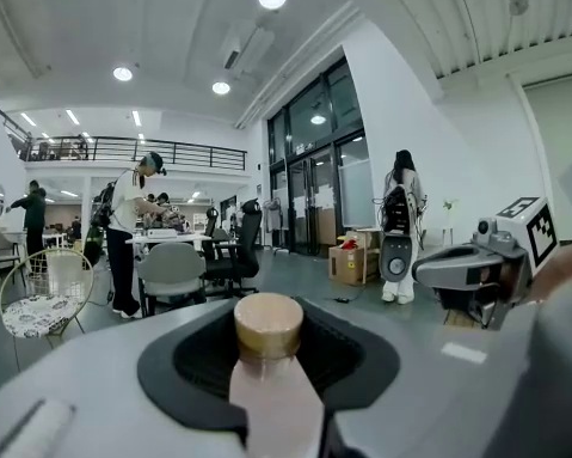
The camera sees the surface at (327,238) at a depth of 419 centimetres.
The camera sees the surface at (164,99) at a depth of 426 centimetres.
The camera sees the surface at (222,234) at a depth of 312 centimetres.
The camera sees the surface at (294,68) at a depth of 376 centimetres.
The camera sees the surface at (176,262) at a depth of 101 centimetres.
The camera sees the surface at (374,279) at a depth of 259 centimetres.
